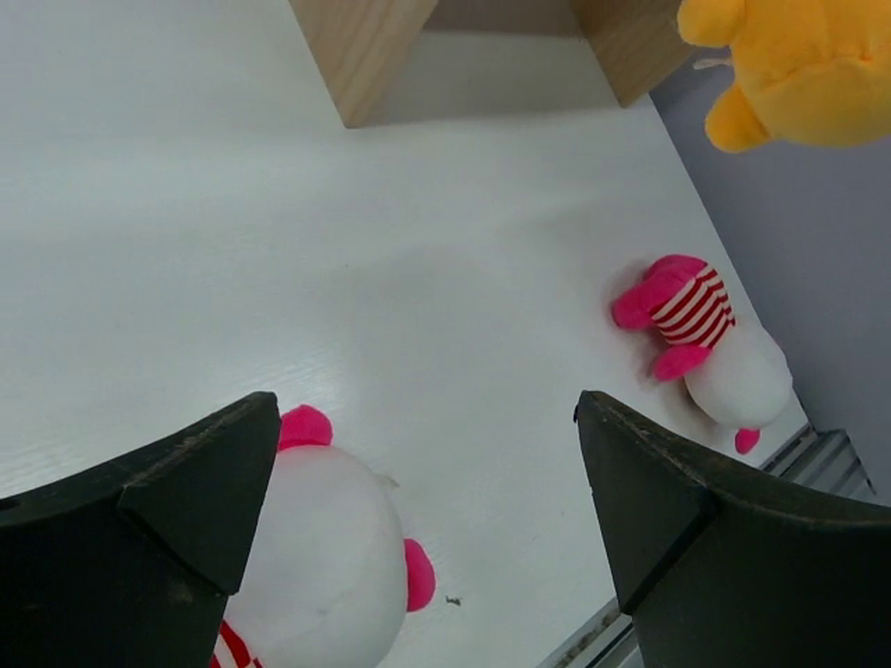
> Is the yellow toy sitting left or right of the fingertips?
right
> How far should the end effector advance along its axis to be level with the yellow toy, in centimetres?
around 15.5 cm
